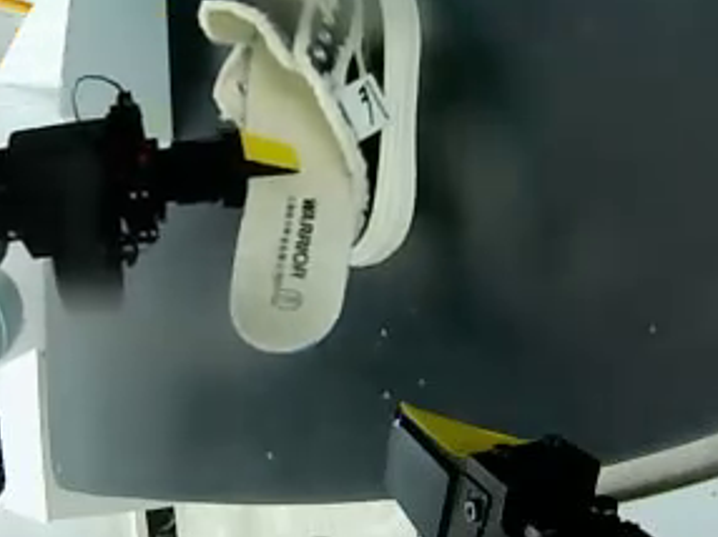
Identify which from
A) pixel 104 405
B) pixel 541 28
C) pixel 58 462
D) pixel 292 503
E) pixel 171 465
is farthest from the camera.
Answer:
pixel 58 462

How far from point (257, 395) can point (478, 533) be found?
1.194ft

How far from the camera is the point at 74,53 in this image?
0.469m

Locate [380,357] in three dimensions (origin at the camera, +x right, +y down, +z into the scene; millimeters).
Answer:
(16, 60, 359)

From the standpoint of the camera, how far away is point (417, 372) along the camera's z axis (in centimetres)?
33.9

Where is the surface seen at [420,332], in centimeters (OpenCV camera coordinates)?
(4.1, 4.1, 34.1)

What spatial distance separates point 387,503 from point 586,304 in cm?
104.9

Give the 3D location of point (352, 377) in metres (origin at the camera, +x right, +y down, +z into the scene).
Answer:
(-0.002, 0.076, 0.370)

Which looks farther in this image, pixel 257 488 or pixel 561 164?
pixel 257 488

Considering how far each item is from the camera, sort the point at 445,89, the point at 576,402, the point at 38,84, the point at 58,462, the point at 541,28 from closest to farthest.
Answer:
the point at 576,402, the point at 541,28, the point at 445,89, the point at 58,462, the point at 38,84

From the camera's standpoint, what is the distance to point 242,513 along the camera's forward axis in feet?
4.894

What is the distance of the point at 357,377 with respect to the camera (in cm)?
36.8

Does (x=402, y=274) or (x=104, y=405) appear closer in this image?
(x=402, y=274)

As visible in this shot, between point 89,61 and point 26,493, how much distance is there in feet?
3.814

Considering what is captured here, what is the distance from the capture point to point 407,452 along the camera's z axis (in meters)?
0.111

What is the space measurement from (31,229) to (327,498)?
0.278 metres

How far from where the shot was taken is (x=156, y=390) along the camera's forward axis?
0.520m

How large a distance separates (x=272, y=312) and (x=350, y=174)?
0.097 metres

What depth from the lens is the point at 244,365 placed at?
1.444 ft

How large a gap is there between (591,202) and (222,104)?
0.244 m

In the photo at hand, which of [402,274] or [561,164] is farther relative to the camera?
[402,274]

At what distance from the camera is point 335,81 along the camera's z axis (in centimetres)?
30.6

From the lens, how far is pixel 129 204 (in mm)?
285
